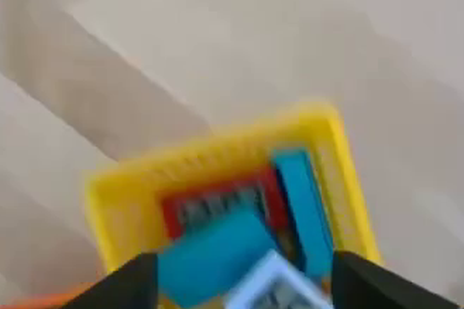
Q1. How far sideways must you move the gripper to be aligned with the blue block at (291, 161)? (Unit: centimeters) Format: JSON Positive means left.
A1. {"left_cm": -2.8}

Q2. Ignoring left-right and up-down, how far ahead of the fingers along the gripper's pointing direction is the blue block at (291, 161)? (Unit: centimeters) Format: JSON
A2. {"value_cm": 10.9}

